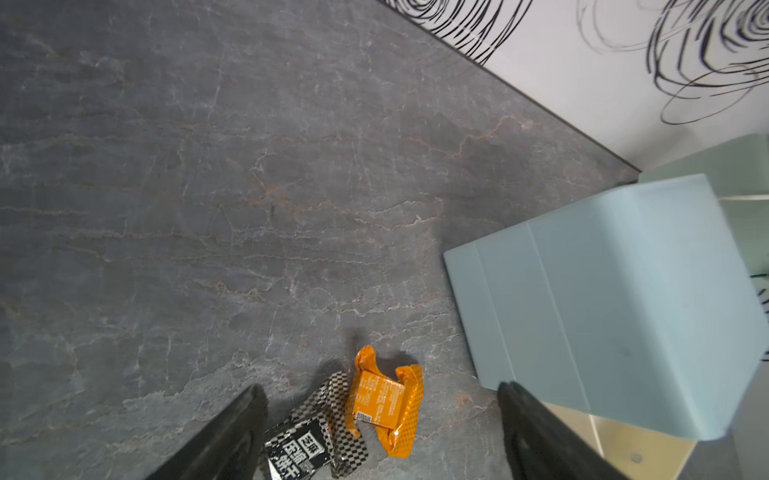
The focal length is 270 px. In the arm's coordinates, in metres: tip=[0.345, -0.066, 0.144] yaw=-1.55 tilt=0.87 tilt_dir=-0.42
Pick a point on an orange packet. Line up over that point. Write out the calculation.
Orange packet: pixel (367, 401)
Where the gripper would land: (304, 359)
Offset right in the image ≈ 0.046 m
Offset up in the image ≈ -0.029 m
Image right, in the arm's axes = (cos(yaw), sin(yaw)) = (cos(-1.55), sin(-1.55)) = (0.021, -1.000)
Image up, in the arm's axes = (-sin(yaw), cos(yaw)) = (1.000, 0.021)
Move = offset right · image right + offset up · image up = 0.046 · (0.021, -1.000) + (-0.029) · (1.000, 0.021) = (-0.028, -0.047) m
Goal = tip + move = (0.345, -0.066) + (-0.028, -0.047) = (0.317, -0.113) m
Distance to move = √((-0.028)² + (-0.047)²) = 0.055 m
Lined up before the move (within 0.02 m)? 0.055 ≥ 0.02, so no
